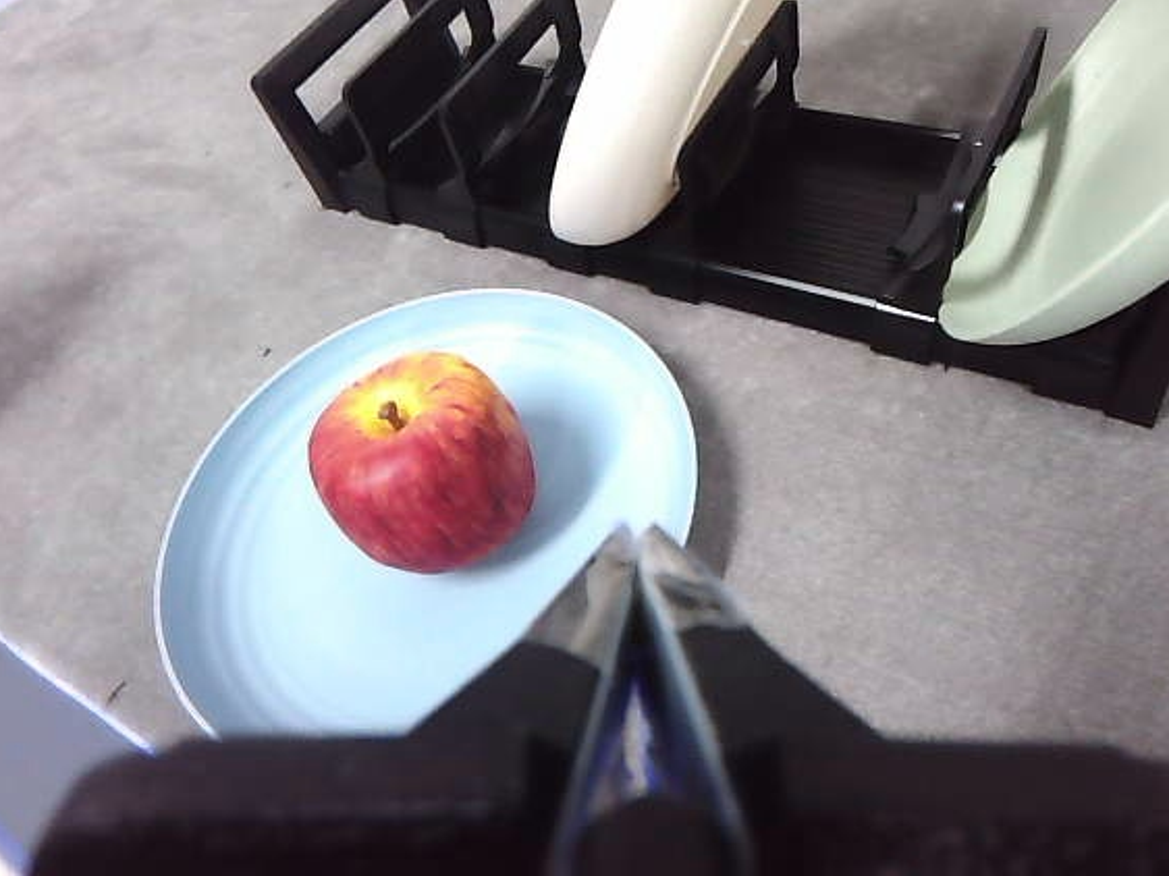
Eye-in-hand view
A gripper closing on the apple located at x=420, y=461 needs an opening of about 2.7 inches.
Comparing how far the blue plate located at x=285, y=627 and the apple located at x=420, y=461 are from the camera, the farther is the blue plate.
